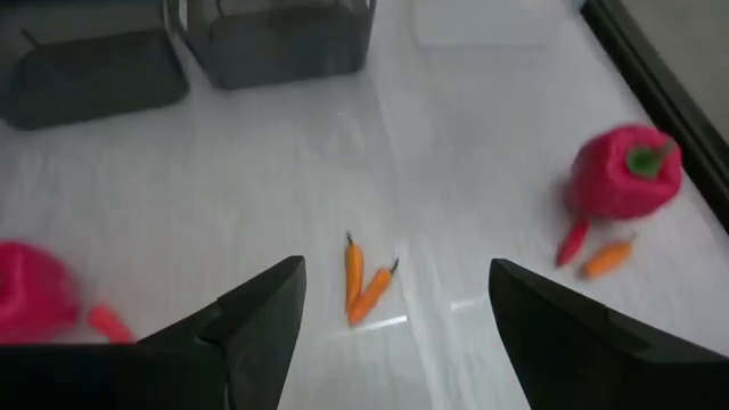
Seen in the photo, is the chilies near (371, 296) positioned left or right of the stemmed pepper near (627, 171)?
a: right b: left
b
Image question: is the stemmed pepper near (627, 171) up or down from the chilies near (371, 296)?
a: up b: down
a
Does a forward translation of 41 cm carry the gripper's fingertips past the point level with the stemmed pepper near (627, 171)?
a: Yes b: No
a
